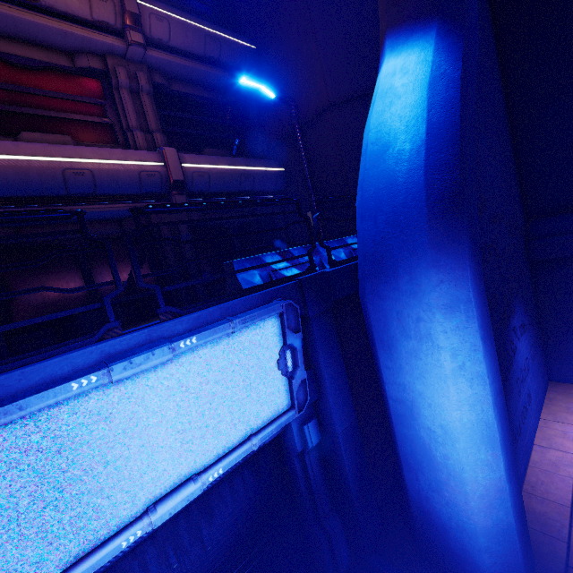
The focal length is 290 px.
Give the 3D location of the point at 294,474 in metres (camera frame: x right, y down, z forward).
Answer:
(0.12, 3.07, 4.69)

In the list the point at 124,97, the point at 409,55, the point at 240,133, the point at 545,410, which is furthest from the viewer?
the point at 240,133

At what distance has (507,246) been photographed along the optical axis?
6137mm

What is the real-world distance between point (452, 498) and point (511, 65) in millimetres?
9879

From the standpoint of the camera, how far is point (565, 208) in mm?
7273

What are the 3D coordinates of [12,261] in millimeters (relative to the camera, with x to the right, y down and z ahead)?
(-6646, -598, 6961)

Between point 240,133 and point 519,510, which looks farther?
point 240,133

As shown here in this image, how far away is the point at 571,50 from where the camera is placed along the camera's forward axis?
660cm

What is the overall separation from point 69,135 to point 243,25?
8.25m

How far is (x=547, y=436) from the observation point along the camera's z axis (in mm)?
6168

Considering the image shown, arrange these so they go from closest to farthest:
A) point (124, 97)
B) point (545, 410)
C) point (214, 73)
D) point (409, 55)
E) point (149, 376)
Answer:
point (149, 376) → point (409, 55) → point (545, 410) → point (124, 97) → point (214, 73)

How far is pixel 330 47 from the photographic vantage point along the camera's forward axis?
927 cm

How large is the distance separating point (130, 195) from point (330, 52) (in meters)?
7.79

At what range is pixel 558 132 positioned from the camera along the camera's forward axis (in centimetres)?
705

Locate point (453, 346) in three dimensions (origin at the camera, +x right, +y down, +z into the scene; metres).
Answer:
(2.01, 0.73, 3.45)

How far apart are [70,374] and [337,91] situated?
34.7 ft

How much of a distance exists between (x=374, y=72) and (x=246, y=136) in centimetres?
525

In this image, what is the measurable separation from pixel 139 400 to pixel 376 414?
15.4ft

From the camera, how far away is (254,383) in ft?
11.0

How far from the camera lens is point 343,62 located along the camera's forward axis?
9273mm

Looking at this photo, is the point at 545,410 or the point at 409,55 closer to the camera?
the point at 409,55

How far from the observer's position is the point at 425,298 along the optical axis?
3.46 meters

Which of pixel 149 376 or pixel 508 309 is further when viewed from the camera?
pixel 508 309
